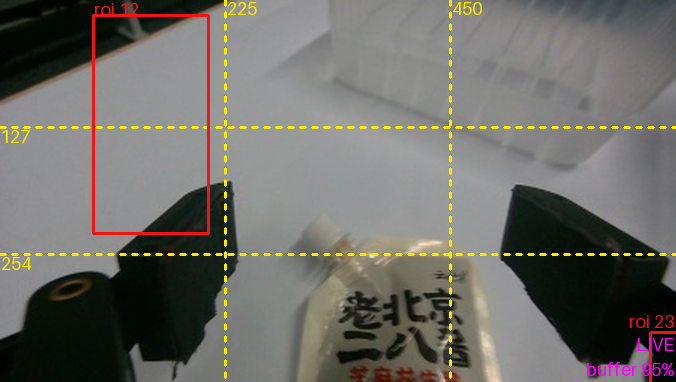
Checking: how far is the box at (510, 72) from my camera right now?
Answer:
227 millimetres, roughly.
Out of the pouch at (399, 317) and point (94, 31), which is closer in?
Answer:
The pouch at (399, 317) is closer to the camera.
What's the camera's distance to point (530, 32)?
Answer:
Approximately 253 millimetres.
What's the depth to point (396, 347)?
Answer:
Maybe 149 millimetres.
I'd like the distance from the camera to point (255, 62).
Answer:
327 millimetres or so.
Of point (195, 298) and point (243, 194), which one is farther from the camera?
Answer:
Point (243, 194) is the farther one.
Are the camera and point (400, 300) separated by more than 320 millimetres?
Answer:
no
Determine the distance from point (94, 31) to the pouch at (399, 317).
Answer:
Just about 2104 millimetres.
